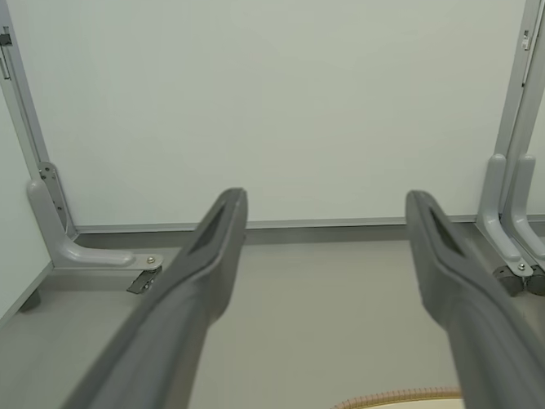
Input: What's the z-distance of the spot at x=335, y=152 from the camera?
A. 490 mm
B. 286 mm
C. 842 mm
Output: C
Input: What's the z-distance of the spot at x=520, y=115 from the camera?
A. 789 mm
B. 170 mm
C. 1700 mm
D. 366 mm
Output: A
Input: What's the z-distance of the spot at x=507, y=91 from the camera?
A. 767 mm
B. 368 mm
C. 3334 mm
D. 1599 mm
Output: A
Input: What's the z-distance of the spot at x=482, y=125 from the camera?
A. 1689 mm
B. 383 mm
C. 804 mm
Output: C
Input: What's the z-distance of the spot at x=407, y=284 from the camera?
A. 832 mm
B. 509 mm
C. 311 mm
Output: A
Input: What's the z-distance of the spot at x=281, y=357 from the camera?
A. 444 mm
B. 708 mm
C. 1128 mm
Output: B
